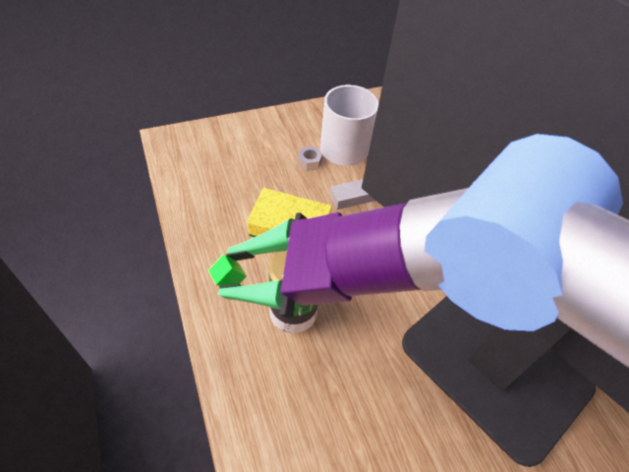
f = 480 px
the mug at column 344, row 132 depth estimate (centimetres) = 80.2
the cube at column 227, row 271 camera distance (centimetres) = 44.5
estimated depth of the monitor at column 448, row 138 (centimetres) = 50.6
